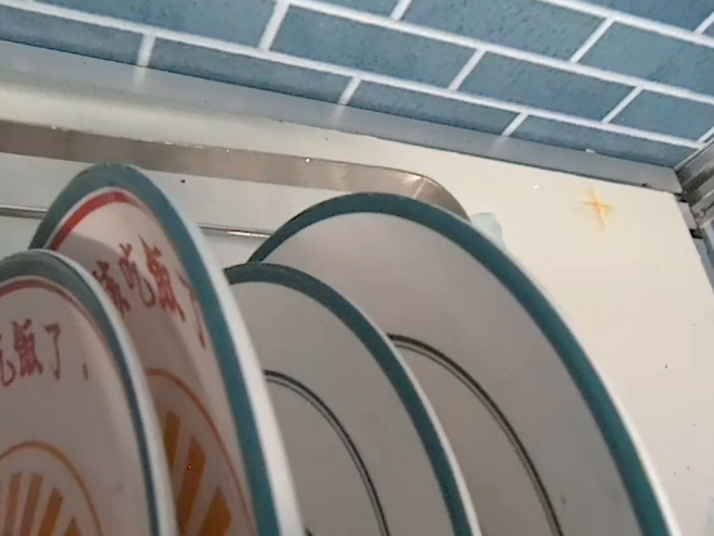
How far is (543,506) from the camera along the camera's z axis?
0.135 m

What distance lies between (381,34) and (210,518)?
1.119ft

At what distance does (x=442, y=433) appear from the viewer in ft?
0.463

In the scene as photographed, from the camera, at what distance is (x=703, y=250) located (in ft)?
1.886

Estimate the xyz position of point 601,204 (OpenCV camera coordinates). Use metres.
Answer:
(0.158, -0.039, 0.492)

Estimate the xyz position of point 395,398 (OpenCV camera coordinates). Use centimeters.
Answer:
(0.7, 2.5, 15.0)

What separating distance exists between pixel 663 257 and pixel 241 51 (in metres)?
0.298

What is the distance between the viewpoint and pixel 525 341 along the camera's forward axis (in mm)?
139

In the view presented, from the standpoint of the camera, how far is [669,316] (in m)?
0.469

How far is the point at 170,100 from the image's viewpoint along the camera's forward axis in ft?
1.311

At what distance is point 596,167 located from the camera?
1.777ft

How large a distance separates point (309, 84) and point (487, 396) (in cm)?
32.5

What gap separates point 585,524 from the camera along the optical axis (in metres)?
0.128

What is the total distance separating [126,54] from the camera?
1.296ft

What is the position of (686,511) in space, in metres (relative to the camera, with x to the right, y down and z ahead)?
(0.170, 0.118, 0.401)
